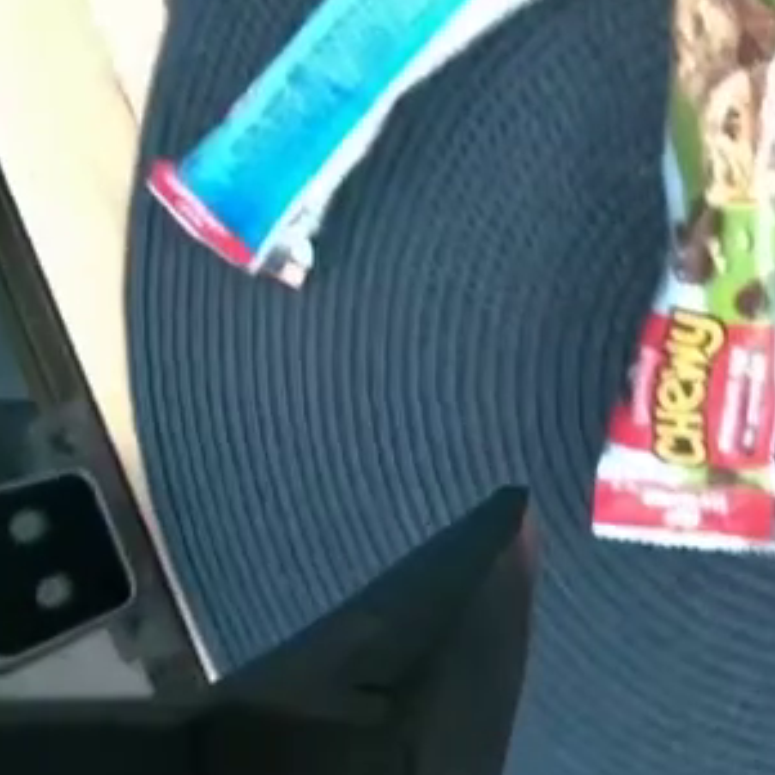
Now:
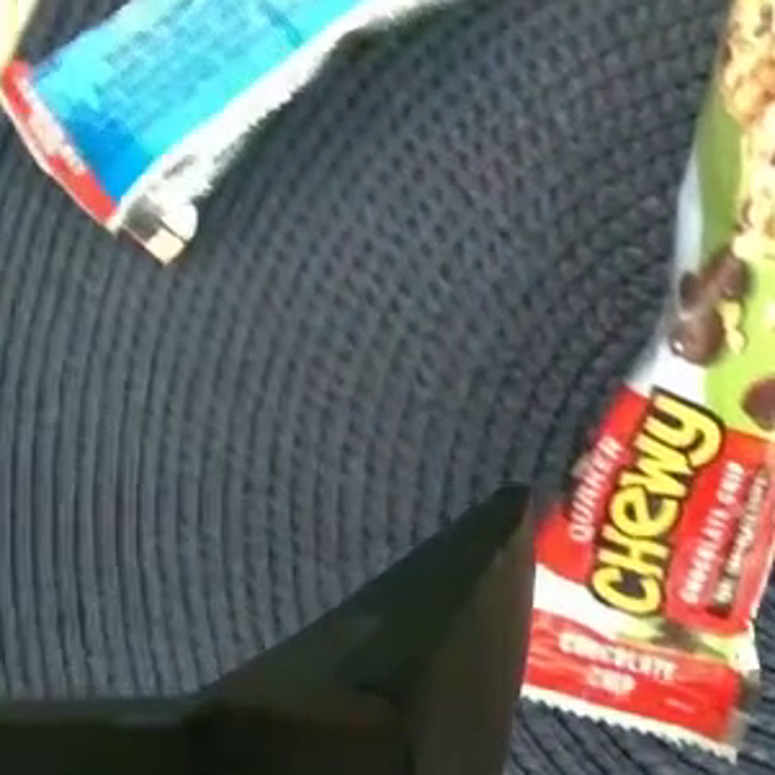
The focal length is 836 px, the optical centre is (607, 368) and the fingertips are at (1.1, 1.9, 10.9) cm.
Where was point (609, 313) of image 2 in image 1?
[629, 257]
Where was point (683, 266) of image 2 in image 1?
[674, 217]
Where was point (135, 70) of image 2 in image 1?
[253, 154]
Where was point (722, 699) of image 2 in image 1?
[763, 515]
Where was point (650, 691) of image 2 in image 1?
[711, 519]
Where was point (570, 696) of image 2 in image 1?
[659, 532]
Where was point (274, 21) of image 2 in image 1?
[344, 97]
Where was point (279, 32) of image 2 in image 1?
[349, 104]
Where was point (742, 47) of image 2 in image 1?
[686, 48]
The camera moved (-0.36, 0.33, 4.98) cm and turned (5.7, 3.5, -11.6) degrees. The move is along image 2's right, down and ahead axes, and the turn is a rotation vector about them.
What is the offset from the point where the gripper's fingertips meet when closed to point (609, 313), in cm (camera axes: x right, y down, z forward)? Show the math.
Same point in image 1: (629, 257)
Lens distortion: small
Without the rotation = (629, 257) rotated by (-5.7, -3.5, 11.6) degrees = (592, 342)
Parallax in y = 342 - 313 = 29 px
Pixels from centre = 342 - 368 = -26 px
Depth = (focal length * move down - pixels from centre * move ahead) / parallax = (836 * 0.33 - (-26) * 4.98) / 29 = (275.88 - (-129.48)) / 29 = 405.36 / 29 = 14.0 cm
Right of the camera = (x - centre x) * depth / focal length = (609 - 607) * 14.0 / 836 = 0.0 cm
Down from the camera = (y - centre y) * depth / focal length = (313 - 368) * 14.0 / 836 = -0.9 cm
Offset = (right, down, depth) - fingertips = (0.0, -0.9, 14.0) - (1.1, 1.9, 10.9) = (-1.1, -2.8, 3.1) cm
Would closing now pinch that exact spot? no
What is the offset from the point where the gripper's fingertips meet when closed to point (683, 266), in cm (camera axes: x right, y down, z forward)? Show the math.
Same point in image 1: (674, 217)
Lens distortion: small
Without the rotation = (674, 217) rotated by (-5.7, -3.5, 11.6) degrees = (643, 313)
Parallax in y = 313 - 266 = 47 px
Pixels from centre = 313 - 368 = -55 px
Depth = (focal length * move down - pixels from centre * move ahead) / parallax = (836 * 0.33 - (-55) * 4.98) / 47 = (275.88 - (-273.9)) / 47 = 549.78 / 47 = 11.7 cm
Right of the camera = (x - centre x) * depth / focal length = (683 - 607) * 11.7 / 836 = 1.1 cm
Down from the camera = (y - centre y) * depth / focal length = (266 - 368) * 11.7 / 836 = -1.4 cm
Offset = (right, down, depth) - fingertips = (1.1, -1.4, 11.7) - (1.1, 1.9, 10.9) = (0.0, -3.3, 0.8) cm
Would closing now pinch that exact spot? no
